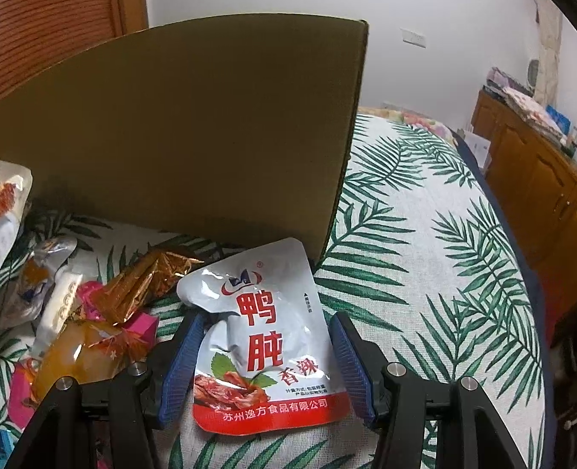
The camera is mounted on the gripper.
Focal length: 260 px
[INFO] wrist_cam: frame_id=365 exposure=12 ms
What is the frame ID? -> The frame ID is 365.
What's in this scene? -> A black two-fingered gripper is over a white cloth with a green leaf pattern, with a small white-and-red wrapped item between its fingers. Shiny wrapped items lie to the left, and a large brown board or box stands behind them. A wooden cabinet with things on top is in the background at the right.
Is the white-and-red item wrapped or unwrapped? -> It is wrapped.
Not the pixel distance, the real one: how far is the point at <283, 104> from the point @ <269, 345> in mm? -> 94
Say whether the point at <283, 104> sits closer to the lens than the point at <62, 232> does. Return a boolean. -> True
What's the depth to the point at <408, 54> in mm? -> 1392
